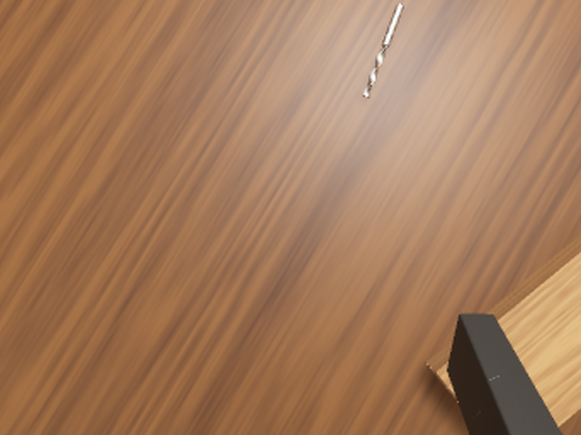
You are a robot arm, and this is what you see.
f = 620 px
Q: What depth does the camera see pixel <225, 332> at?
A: 33.0 cm
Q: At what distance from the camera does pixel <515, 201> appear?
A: 33.0 cm
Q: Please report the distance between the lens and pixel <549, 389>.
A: 29.8 cm
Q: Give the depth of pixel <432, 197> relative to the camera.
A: 33.1 cm
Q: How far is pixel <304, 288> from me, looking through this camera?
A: 33.0 cm
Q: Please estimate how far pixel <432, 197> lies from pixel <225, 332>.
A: 13.0 cm
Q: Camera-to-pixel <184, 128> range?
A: 33.7 cm
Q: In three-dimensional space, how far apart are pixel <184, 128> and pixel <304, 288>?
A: 10.8 cm
